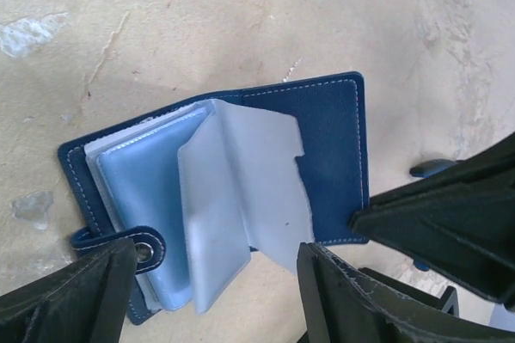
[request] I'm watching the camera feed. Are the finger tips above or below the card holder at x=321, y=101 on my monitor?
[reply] Below
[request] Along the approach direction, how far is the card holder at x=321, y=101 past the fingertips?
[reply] 6.8 centimetres
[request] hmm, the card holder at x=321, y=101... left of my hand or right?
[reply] Right
